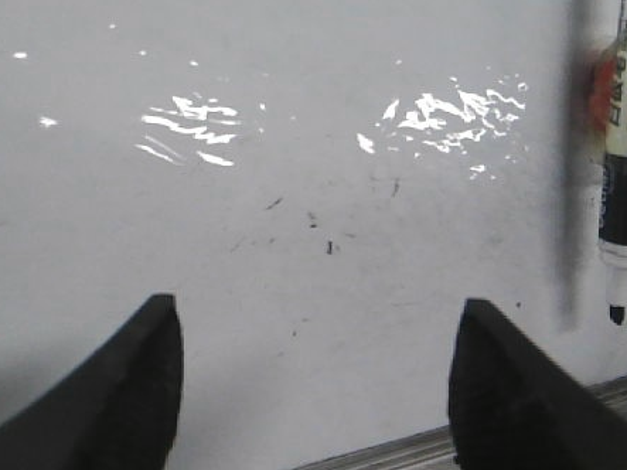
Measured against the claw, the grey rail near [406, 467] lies right.
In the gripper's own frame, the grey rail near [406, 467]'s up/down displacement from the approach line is ten centimetres down.
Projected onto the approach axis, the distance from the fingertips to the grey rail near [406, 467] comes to seven centimetres.
